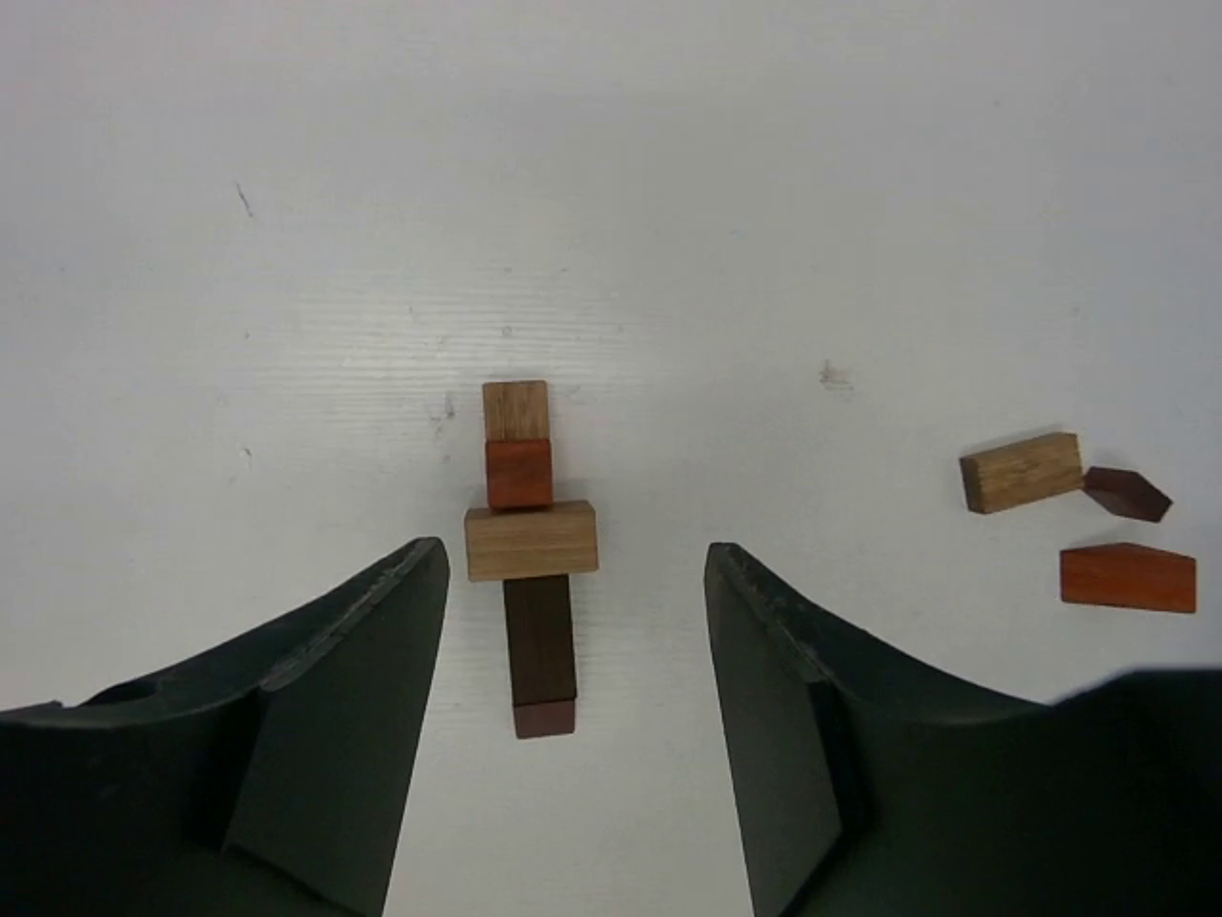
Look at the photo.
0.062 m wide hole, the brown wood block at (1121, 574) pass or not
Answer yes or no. yes
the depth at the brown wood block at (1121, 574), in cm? Close to 38.7 cm.
